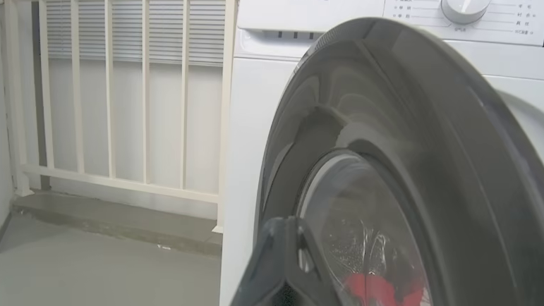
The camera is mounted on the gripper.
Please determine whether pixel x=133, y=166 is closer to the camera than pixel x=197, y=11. no
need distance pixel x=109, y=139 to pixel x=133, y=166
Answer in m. around 0.13 m
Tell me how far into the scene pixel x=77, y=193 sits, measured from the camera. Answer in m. around 1.51 m
